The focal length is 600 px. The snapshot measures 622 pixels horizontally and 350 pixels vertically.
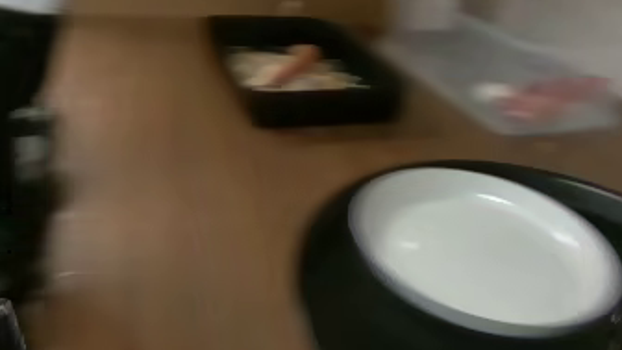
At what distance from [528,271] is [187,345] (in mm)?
250

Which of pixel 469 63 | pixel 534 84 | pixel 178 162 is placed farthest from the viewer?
pixel 469 63

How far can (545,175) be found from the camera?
556 millimetres

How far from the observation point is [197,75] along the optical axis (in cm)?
72.6

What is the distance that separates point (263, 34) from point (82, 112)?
31.2cm

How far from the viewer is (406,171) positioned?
52.0 centimetres

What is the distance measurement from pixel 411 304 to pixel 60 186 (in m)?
0.291

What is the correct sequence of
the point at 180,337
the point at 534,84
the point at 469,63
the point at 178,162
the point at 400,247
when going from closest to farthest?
the point at 180,337
the point at 400,247
the point at 178,162
the point at 534,84
the point at 469,63

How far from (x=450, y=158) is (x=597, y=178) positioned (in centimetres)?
14.9

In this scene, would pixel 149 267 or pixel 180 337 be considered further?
pixel 149 267

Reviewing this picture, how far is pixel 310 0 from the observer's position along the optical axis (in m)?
0.959

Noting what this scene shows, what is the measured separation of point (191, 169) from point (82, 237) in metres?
0.126

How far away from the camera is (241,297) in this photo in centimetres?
40.2

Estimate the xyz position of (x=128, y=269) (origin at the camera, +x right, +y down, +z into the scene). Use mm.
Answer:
(-122, 62, 410)

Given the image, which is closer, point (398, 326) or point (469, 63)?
point (398, 326)

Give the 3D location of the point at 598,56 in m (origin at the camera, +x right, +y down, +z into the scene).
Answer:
(0.429, -0.177, 0.882)

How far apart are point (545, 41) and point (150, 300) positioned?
2.743ft

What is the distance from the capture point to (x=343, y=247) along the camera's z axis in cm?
44.8

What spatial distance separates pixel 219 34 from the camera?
2.649 feet

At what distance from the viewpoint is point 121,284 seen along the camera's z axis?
39.7 centimetres

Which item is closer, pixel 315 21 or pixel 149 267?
pixel 149 267

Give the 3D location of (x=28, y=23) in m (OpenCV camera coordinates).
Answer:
(-0.167, -0.090, 0.346)

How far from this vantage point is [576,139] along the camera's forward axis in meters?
0.689
